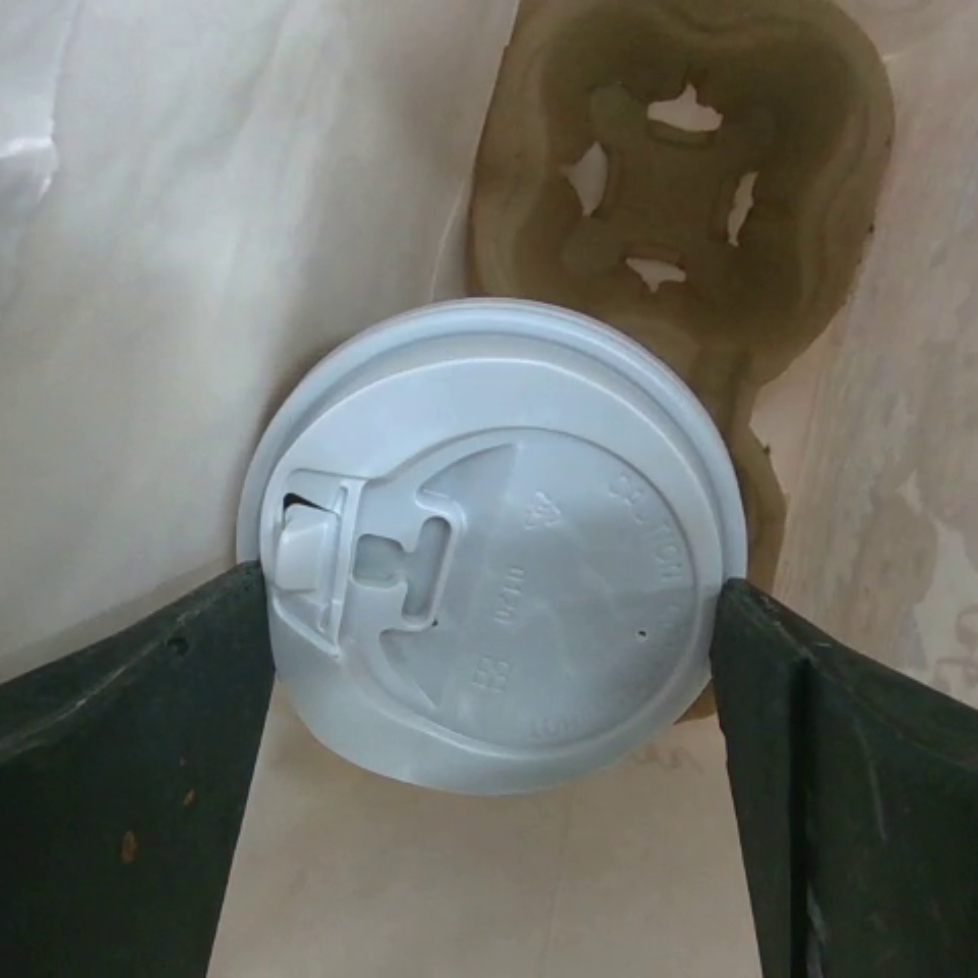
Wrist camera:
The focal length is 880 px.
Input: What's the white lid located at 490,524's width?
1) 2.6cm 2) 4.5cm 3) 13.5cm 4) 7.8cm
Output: 4) 7.8cm
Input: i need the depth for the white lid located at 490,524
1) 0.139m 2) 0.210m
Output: 1) 0.139m
